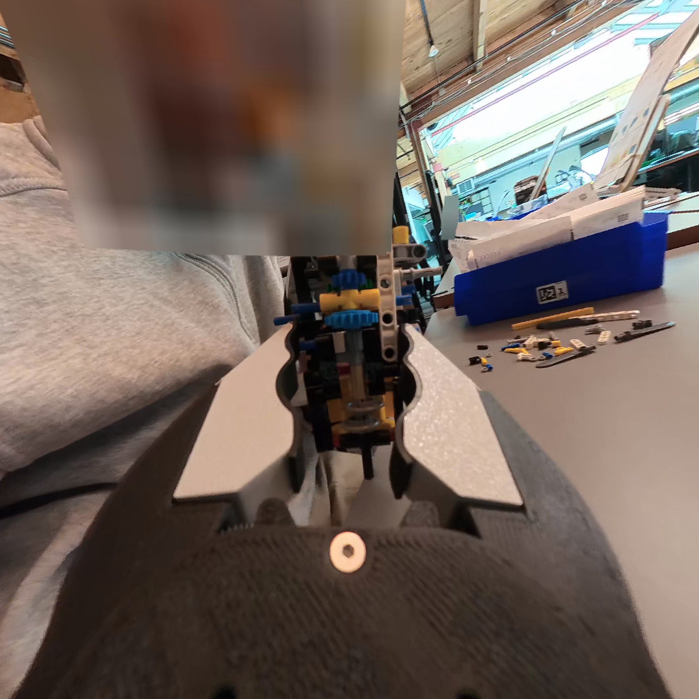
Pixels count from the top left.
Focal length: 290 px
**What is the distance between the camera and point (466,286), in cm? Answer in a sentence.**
Point (466,286) appears at a camera distance of 51.9 cm.

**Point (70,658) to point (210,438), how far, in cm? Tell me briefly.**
Straight-line distance, point (70,658) to point (210,438): 3.9 cm.

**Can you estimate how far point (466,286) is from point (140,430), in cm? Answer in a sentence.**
The straight-line distance between point (140,430) and point (466,286) is 50.1 cm.

